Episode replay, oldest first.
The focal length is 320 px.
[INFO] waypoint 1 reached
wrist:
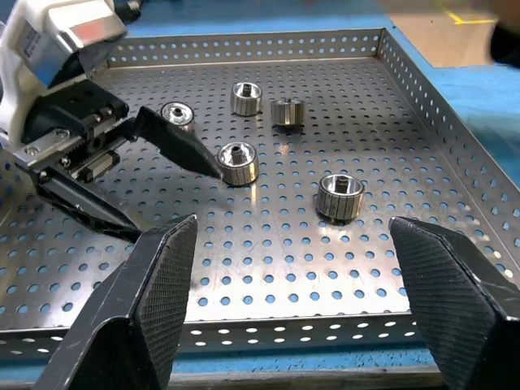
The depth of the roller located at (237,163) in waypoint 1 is 28.8 cm.
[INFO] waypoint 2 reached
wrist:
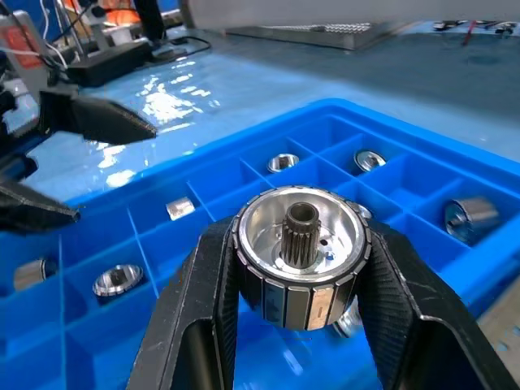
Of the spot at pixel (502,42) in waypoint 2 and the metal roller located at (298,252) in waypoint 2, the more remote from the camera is the spot at pixel (502,42) in waypoint 2.
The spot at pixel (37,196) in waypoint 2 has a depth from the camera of 13.1 cm.
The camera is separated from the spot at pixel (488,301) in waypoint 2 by 15.2 cm.
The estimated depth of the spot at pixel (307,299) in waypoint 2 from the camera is 7.2 cm.
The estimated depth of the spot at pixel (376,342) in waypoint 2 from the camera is 7.2 cm.
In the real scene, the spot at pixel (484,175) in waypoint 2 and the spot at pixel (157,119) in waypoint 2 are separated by 45.9 cm, point to point.
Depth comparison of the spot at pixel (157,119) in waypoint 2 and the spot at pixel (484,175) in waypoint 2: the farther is the spot at pixel (157,119) in waypoint 2.
